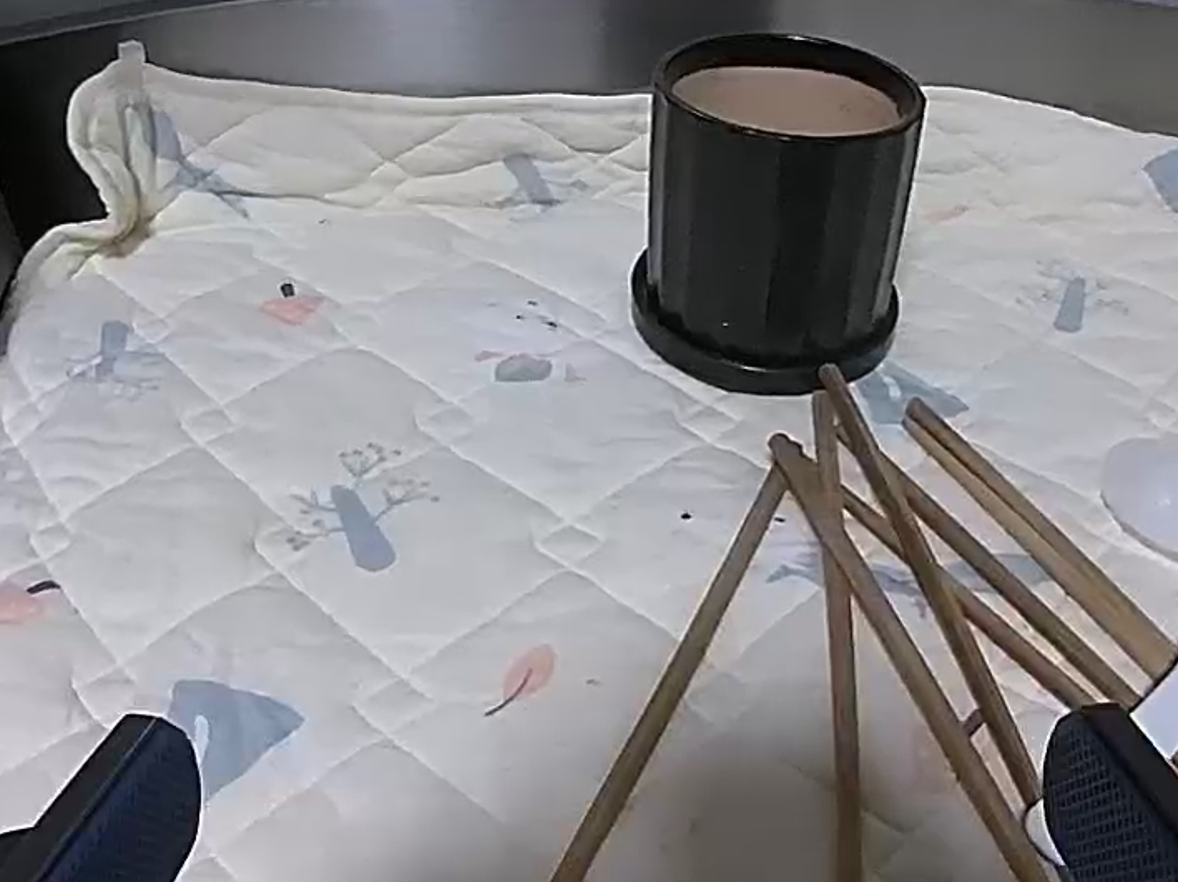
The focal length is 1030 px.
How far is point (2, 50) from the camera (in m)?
0.43
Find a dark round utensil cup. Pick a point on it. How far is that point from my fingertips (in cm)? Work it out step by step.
Where the fingertips would meet: pixel (614, 685), depth ≈ 13.1 cm
Dark round utensil cup: pixel (776, 228), depth ≈ 35.3 cm
Ahead = object depth - fingertip depth = 35.3 - 13.1 = 22.2 cm
Right of the fingertips ≈ 5.6 cm
Down from the fingertips ≈ -10.1 cm
Total distance = √(ahead² + right² + down²) = √(22.2² + 5.6² + (-10.1)²) = 25.0 cm
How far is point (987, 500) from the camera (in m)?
0.35
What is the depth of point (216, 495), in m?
0.35
